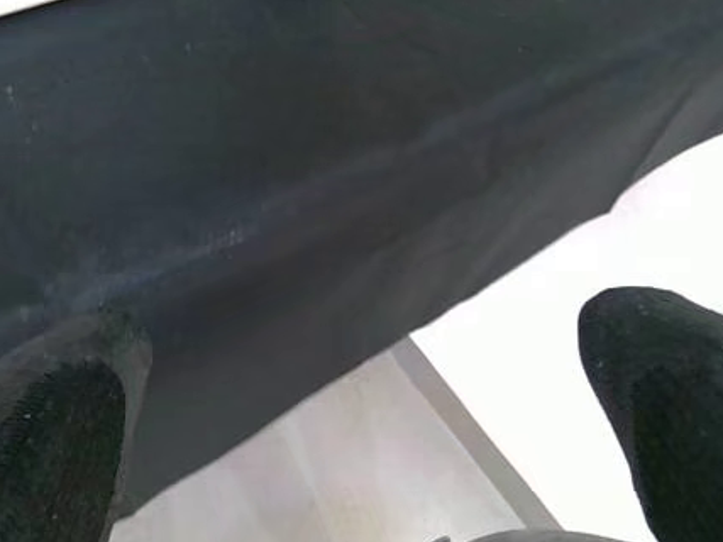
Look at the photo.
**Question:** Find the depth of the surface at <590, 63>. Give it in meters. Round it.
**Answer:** Depth: 0.29 m.

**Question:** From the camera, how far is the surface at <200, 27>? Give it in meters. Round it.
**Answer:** 0.22 m from the camera.

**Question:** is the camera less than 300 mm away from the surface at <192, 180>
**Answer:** Yes

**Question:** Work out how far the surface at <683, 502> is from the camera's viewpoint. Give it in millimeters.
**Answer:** Looks like 82 mm.

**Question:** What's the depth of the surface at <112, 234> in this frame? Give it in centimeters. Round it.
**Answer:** It's about 18 cm away.

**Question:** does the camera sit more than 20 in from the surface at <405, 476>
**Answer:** Yes

